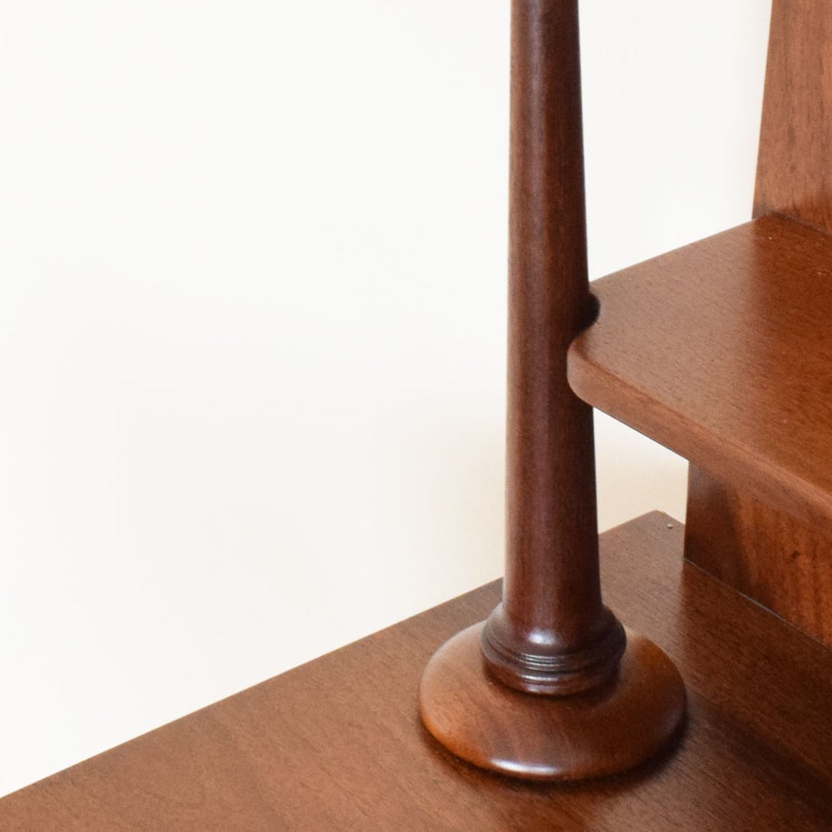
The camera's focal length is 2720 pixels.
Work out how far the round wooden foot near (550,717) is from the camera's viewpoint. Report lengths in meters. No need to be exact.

1.07

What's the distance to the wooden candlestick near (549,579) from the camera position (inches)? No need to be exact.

42

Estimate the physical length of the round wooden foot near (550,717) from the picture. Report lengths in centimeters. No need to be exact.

10

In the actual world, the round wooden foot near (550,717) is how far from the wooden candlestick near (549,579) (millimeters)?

55

